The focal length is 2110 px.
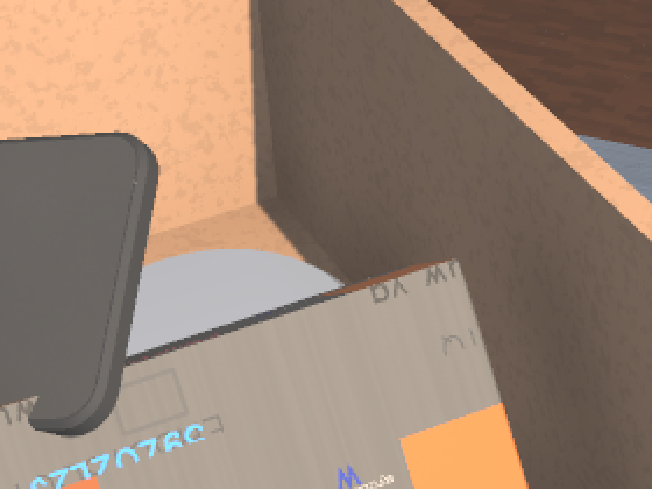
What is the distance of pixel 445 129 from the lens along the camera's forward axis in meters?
0.546

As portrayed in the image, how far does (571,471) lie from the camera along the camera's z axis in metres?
0.535

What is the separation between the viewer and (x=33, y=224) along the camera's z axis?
478mm

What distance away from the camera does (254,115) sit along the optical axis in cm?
67.6
